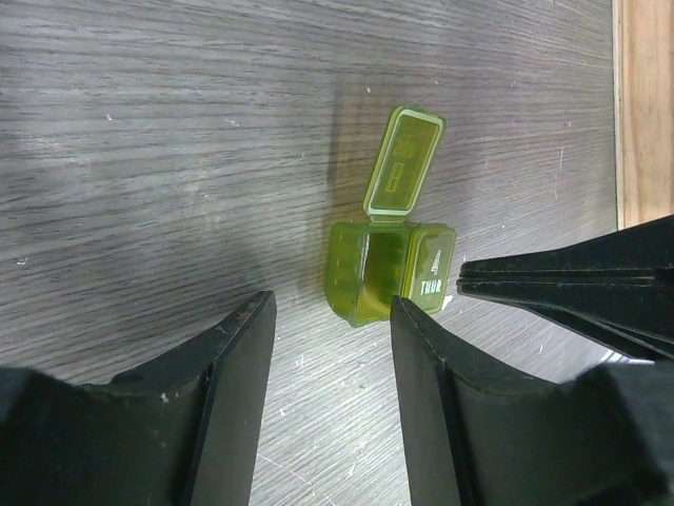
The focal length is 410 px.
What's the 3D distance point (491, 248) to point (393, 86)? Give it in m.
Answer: 0.133 metres
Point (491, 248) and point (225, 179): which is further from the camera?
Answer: point (491, 248)
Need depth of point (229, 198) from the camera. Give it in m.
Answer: 0.135 metres
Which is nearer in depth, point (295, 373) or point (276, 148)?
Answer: point (276, 148)
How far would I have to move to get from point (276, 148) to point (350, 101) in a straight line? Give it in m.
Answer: 0.038 metres
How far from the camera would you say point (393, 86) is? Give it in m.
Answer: 0.172 metres
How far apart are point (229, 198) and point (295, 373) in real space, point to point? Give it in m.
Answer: 0.080 metres
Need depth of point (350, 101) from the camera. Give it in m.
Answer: 0.159 metres
